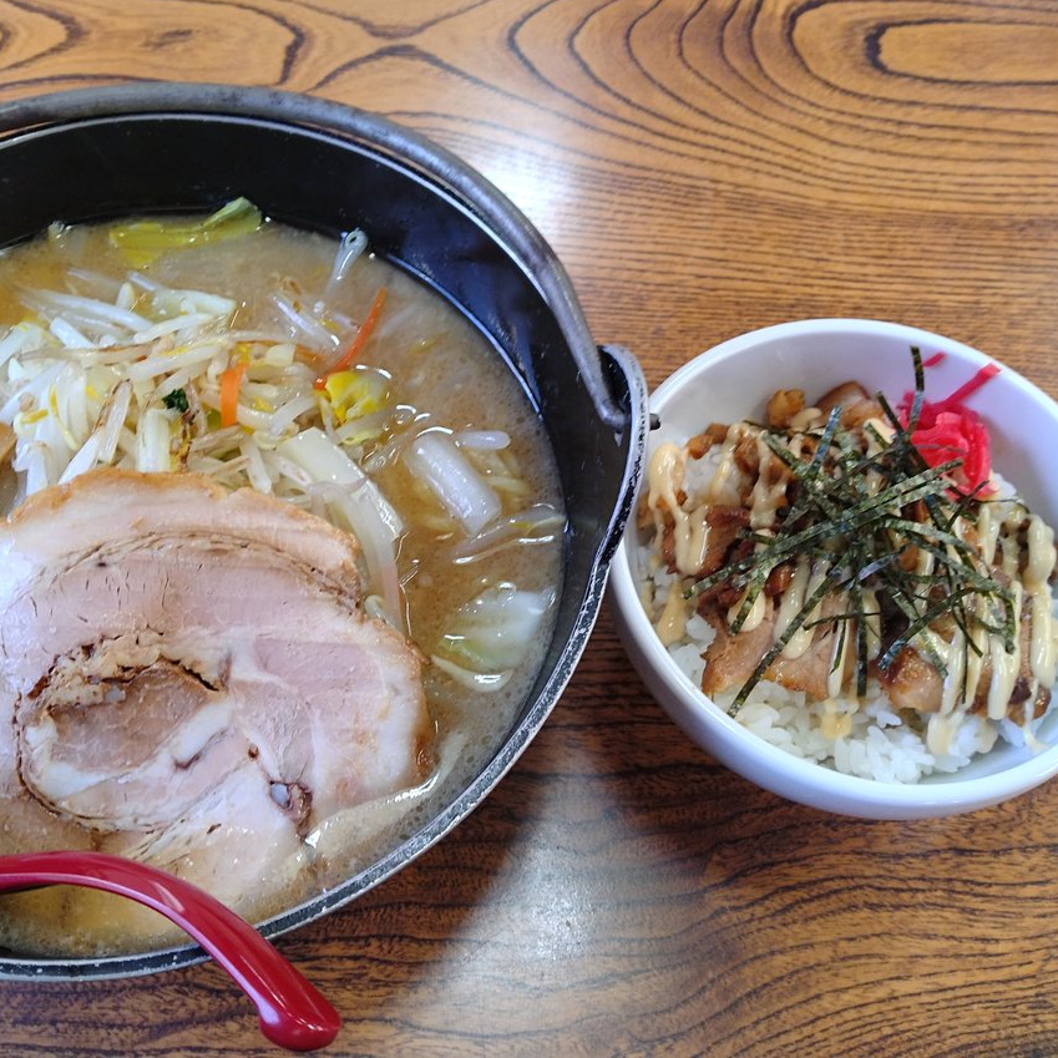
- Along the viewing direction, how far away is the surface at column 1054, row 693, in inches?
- Estimated at 10.9 inches.
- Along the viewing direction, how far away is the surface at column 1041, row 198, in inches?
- Estimated at 14.5 inches.
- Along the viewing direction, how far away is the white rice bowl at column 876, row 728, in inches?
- Estimated at 10.7 inches.
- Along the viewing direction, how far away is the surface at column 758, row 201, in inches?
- Estimated at 14.3 inches.
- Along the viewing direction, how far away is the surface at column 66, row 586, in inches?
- Estimated at 9.7 inches.
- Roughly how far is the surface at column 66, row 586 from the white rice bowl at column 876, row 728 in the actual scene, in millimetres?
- I get 174 millimetres.
